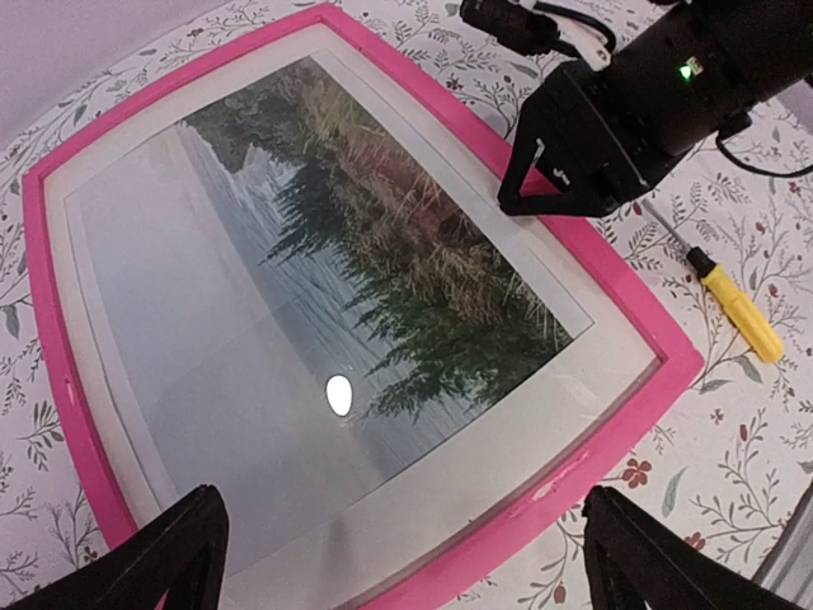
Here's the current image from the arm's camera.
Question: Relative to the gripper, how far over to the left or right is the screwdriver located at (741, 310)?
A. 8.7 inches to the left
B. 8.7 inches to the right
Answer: B

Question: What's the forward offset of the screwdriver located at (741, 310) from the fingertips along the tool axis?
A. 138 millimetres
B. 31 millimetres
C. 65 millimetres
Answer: A

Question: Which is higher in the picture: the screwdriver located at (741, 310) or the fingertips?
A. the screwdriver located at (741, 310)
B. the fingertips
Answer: A

